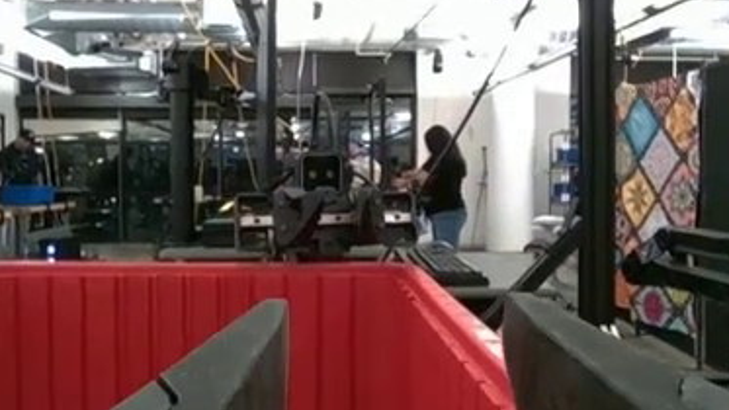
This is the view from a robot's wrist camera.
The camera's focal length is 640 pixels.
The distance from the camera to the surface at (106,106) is 5.61 metres.
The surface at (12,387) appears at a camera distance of 0.55 metres.
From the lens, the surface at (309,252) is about 0.62 metres away.
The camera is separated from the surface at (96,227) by 5.59 metres.
